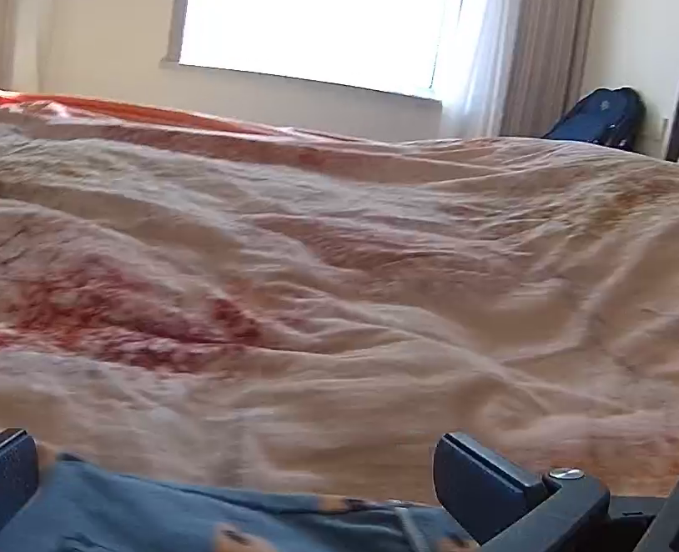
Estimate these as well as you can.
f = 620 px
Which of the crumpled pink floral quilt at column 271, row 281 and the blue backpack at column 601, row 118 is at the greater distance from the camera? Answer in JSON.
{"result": "blue backpack"}
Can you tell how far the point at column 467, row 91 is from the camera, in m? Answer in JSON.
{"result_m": 2.668}
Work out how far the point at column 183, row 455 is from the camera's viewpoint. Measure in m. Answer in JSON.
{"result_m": 0.187}
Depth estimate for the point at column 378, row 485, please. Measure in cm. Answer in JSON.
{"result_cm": 19.6}
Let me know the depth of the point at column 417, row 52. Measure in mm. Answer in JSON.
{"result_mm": 3312}
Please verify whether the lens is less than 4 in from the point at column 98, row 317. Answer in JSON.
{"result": false}
